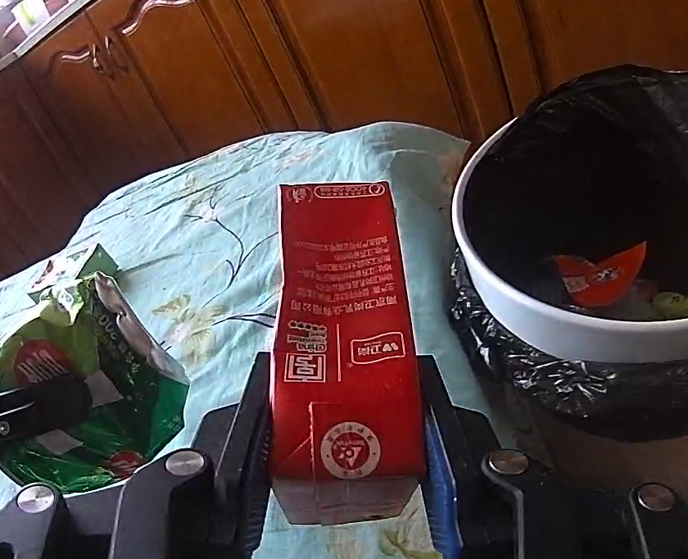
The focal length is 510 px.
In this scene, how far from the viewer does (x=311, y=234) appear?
11.9 cm

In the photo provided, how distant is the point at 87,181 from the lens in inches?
59.82

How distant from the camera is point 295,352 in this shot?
99 mm

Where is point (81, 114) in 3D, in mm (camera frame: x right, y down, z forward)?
(-787, -479, 1303)

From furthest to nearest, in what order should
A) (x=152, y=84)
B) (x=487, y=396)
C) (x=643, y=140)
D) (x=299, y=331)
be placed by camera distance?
1. (x=152, y=84)
2. (x=643, y=140)
3. (x=487, y=396)
4. (x=299, y=331)

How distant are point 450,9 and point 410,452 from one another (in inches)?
31.91

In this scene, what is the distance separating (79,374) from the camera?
164 millimetres

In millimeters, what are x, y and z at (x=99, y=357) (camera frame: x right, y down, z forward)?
(-88, 29, 165)

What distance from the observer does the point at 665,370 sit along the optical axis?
15.3 centimetres

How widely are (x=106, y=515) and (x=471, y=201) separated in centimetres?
23.2

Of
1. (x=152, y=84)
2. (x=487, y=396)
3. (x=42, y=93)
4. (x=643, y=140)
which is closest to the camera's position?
(x=487, y=396)

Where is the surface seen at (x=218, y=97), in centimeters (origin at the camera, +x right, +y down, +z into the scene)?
(-28.7, -40.9, 107.1)

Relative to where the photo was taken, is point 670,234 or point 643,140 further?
point 670,234

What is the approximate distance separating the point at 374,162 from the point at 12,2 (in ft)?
7.176

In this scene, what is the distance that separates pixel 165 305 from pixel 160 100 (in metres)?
0.972

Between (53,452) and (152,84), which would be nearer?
(53,452)

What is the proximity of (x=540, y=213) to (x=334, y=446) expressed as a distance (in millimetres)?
248

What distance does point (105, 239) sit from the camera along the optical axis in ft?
1.619

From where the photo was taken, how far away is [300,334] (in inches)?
4.03

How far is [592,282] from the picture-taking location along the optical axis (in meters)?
0.265

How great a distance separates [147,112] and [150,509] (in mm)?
1314

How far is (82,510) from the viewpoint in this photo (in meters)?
0.069

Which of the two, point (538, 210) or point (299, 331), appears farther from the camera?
point (538, 210)
